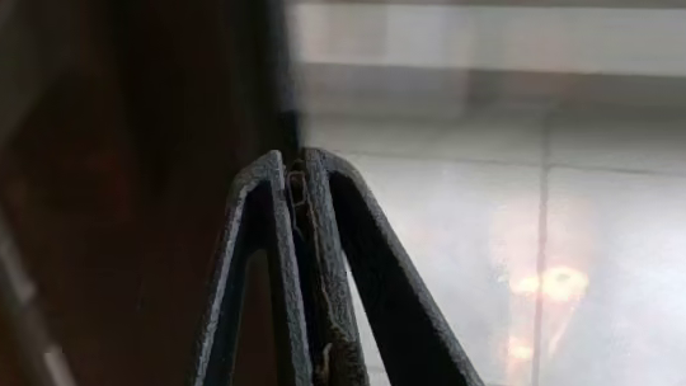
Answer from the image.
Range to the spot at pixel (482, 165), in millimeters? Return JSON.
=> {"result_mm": 1790}
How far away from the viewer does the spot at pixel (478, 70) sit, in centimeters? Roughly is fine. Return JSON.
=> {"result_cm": 194}
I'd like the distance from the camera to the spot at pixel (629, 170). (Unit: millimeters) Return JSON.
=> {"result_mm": 1741}
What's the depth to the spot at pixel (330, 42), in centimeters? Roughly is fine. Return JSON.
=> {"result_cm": 198}
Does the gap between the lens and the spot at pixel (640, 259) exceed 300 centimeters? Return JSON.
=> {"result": false}
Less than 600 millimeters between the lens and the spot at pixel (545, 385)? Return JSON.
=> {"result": false}
